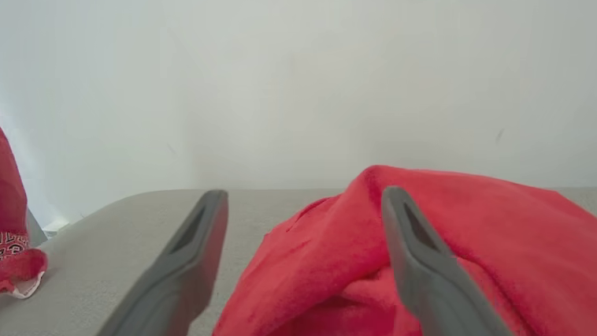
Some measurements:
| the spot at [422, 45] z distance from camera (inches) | 18.9 |
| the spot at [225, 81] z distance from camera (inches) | 25.7 |
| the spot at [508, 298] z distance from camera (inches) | 4.5 |
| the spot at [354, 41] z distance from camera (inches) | 20.5 |
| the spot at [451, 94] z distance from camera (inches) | 19.0 |
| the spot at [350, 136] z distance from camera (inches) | 22.7 |
